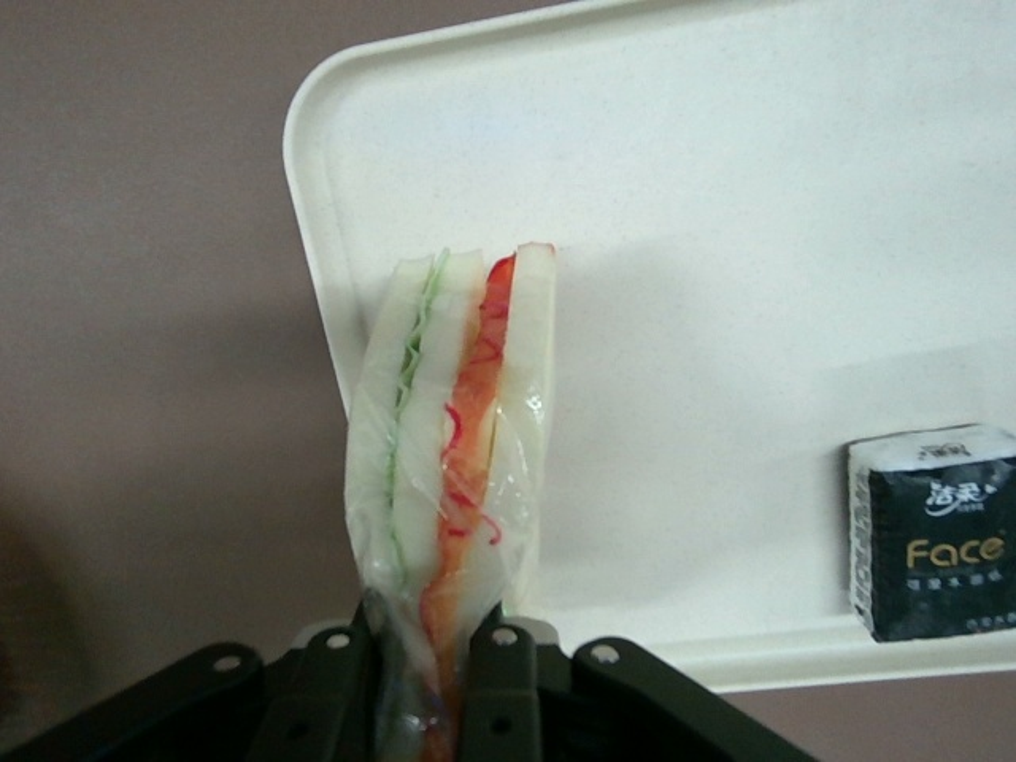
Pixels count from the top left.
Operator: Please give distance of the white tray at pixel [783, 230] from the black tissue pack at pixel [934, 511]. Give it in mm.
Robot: 109 mm
